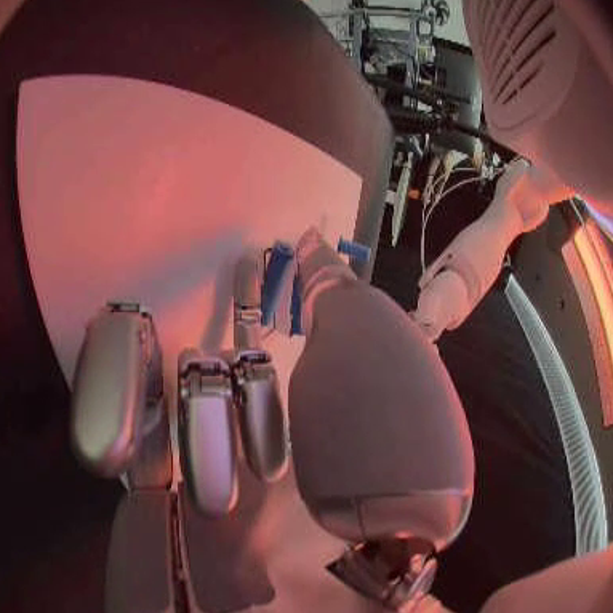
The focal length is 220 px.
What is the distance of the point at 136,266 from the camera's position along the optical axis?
74mm

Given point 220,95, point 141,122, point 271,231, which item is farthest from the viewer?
point 271,231

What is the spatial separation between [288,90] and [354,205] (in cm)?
22.6

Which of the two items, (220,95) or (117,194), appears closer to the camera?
(117,194)

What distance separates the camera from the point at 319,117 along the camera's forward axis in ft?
0.576

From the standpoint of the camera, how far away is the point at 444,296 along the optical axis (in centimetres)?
37.1

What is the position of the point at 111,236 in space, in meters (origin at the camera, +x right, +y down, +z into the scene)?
(-0.074, -0.024, 0.061)

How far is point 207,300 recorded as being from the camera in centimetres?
11.6

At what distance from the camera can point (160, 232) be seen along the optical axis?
0.081 m

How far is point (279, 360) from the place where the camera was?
0.721 ft

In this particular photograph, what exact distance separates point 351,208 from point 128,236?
1.015 feet

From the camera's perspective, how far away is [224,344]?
0.138 metres

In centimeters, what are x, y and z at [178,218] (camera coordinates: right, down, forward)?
(-5.9, -3.4, 8.7)

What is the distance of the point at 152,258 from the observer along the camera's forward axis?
80mm

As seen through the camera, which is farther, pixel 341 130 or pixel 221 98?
pixel 341 130

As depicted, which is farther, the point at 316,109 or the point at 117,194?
the point at 316,109

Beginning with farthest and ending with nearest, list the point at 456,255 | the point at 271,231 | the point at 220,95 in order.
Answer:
1. the point at 456,255
2. the point at 271,231
3. the point at 220,95

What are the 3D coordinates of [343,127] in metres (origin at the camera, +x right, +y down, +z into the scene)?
(0.046, -0.171, 0.226)

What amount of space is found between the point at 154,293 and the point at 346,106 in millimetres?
261

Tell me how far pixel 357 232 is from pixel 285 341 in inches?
10.07

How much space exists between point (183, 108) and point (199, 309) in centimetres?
8.4

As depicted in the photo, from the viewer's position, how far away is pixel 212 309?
4.77 inches

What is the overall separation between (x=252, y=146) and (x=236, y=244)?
5.0cm
